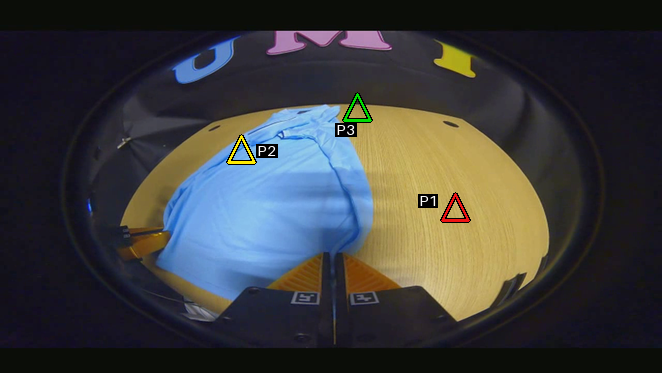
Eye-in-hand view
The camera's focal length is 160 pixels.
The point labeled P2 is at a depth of 31.7 centimetres.
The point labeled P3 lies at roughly 46.3 centimetres from the camera.
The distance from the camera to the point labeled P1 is 17.3 centimetres.
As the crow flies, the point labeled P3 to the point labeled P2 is 42.0 centimetres.
